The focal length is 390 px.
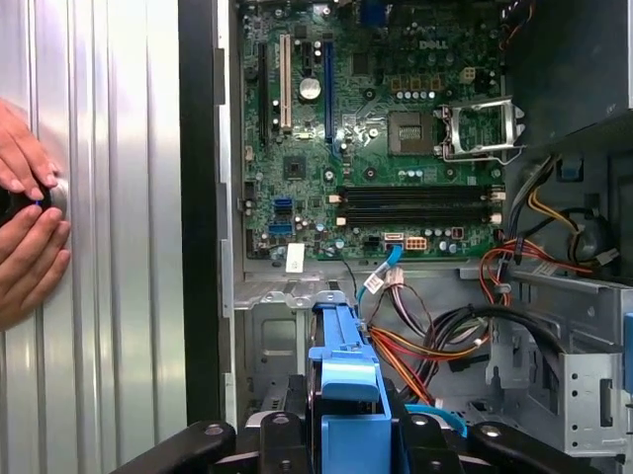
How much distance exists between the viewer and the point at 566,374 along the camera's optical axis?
0.224 m

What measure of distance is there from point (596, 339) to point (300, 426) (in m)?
0.224

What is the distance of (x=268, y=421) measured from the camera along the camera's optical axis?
0.110 metres

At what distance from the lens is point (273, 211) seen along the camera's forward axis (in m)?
0.368

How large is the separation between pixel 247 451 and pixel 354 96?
1.086 feet

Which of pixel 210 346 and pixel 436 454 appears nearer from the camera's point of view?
pixel 436 454

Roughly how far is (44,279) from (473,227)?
0.413 m

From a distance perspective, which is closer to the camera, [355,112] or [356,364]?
[356,364]

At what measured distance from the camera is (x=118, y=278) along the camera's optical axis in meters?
0.391

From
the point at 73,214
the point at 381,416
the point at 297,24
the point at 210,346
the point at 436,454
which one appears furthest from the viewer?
the point at 73,214

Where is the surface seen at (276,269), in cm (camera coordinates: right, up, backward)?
(-3.9, -2.6, -37.6)

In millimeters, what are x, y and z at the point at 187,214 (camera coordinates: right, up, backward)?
(-71, 15, -214)

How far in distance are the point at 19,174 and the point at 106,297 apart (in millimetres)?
136

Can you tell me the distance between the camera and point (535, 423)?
31.7 centimetres

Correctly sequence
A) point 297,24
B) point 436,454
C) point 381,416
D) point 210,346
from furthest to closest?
point 297,24, point 210,346, point 381,416, point 436,454

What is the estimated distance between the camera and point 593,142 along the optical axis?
1.009 ft

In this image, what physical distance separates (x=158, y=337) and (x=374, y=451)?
1.081ft

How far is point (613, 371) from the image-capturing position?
8.79 inches

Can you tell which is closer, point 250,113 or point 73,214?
point 250,113

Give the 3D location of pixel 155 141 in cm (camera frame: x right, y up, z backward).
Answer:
(-16.1, 10.0, -38.8)

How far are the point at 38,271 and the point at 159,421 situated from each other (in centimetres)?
18.8

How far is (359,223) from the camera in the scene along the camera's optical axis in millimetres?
363

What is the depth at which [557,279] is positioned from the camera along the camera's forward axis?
274 mm
